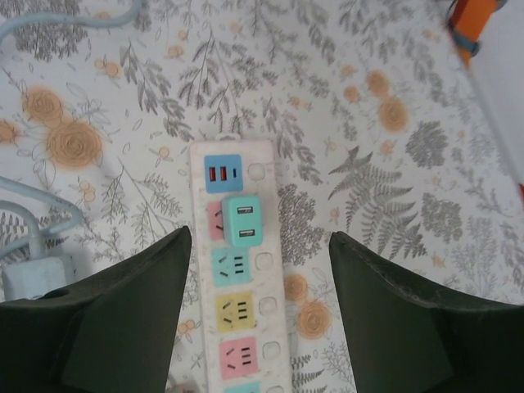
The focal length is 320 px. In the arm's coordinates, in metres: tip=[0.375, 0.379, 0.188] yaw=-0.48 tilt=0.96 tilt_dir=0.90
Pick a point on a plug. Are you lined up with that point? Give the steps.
Plug: pixel (242, 220)
Spot straight below the gripper: (224, 228)
Error right in the picture ≈ 0.013 m
Error up in the picture ≈ 0.006 m
Picture right, in the arm's axes = (cos(yaw), sin(yaw)) = (cos(-0.48), sin(-0.48)) = (0.887, -0.462)
Picture up, in the arm's axes = (-sin(yaw), cos(yaw)) = (0.462, 0.887)
Move = error right · picture right + error up · picture up = 0.013 · (0.887, -0.462) + 0.006 · (0.462, 0.887) = (0.014, -0.001) m
Goal = tip + move = (0.375, 0.379) + (0.014, -0.001) = (0.389, 0.378) m
Distance to move = √(0.014² + (-0.001)²) = 0.014 m
Lined up (within 0.02 m)? 0.014 < 0.02, so yes
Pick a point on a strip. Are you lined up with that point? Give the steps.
Strip: pixel (266, 327)
Spot straight below the gripper: (224, 228)
Error right in the picture ≈ 0.046 m
Error up in the picture ≈ -0.095 m
Picture right, in the arm's axes = (cos(yaw), sin(yaw)) = (cos(-0.48), sin(-0.48)) = (0.887, -0.462)
Picture up, in the arm's axes = (-sin(yaw), cos(yaw)) = (0.462, 0.887)
Move = error right · picture right + error up · picture up = 0.046 · (0.887, -0.462) + (-0.095) · (0.462, 0.887) = (-0.003, -0.106) m
Goal = tip + move = (0.375, 0.379) + (-0.003, -0.106) = (0.372, 0.273) m
Distance to move = √((-0.003)² + (-0.106)²) = 0.106 m
Lined up (within 0.02 m)? 0.106 ≥ 0.02, so no
